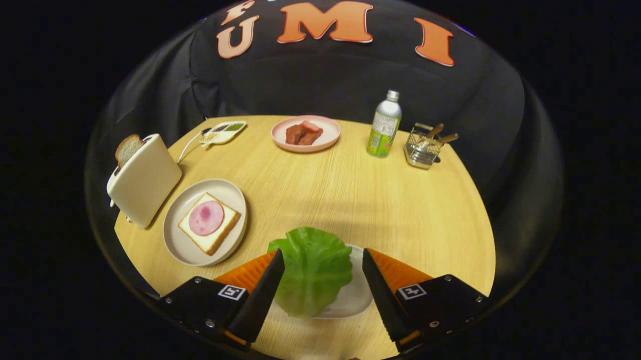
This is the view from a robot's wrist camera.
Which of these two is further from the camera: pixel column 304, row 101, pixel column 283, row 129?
pixel column 304, row 101
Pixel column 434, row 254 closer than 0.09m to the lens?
no
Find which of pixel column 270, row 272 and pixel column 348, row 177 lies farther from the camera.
pixel column 348, row 177
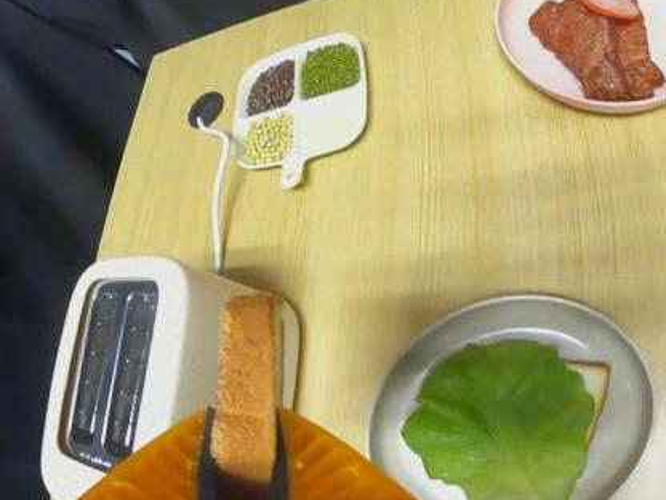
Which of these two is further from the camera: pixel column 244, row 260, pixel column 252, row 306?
pixel column 244, row 260
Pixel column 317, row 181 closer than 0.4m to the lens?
no
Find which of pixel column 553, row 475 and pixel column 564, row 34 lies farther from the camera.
pixel column 564, row 34
